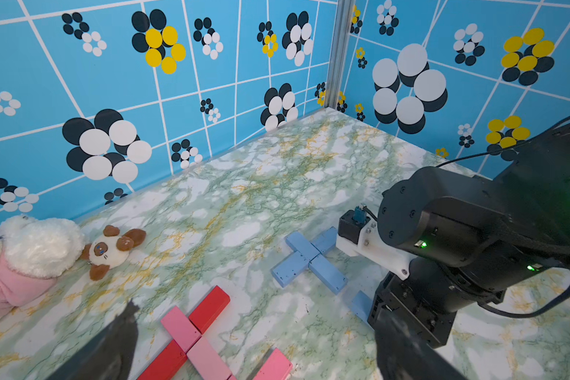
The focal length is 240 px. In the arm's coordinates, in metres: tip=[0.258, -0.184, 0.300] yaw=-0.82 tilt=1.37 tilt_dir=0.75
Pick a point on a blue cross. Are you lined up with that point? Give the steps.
Blue cross: pixel (310, 256)
Where the gripper would land if lowered vertically: below the picture
Offset right in the picture ≈ 0.097 m
Offset up in the picture ≈ 0.221 m
Picture right, in the arm's axes = (cos(yaw), sin(yaw)) = (cos(-0.82), sin(-0.82)) = (0.682, -0.731)
Picture up, in the arm's axes = (-sin(yaw), cos(yaw)) = (0.731, 0.682)
Move = offset right × picture right + offset up × picture up = 0.097 × (0.682, -0.731) + 0.221 × (0.731, 0.682) = (0.228, 0.080) m
Goal = tip + move = (0.258, -0.184) + (0.228, 0.080) = (0.486, -0.104) m
Length of the move = √(0.228² + 0.080²) = 0.242 m
Lined up (within 0.02 m)? 0.242 ≥ 0.02, so no
